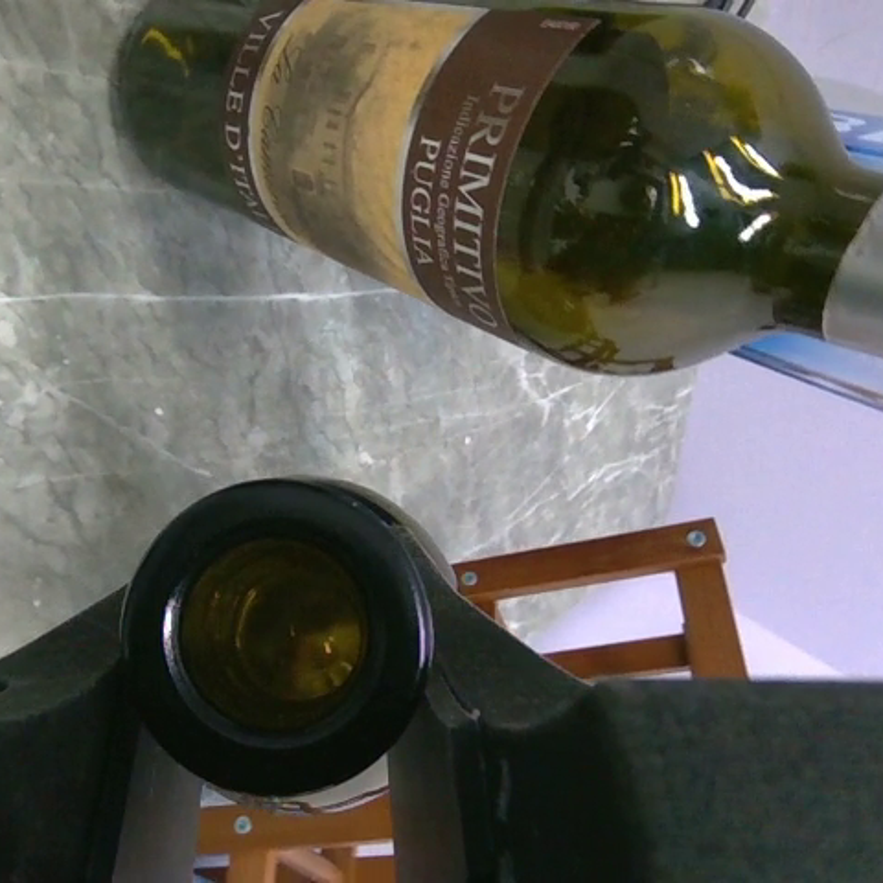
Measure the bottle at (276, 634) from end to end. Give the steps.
Physical size: about 3.7 cm
Edges: (231, 797), (319, 480)
Size in the image = sqrt((319 - 231)^2 + (797 - 480)^2) = 329 px
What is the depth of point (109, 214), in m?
0.28
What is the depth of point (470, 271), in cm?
16.4
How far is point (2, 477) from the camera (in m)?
0.30
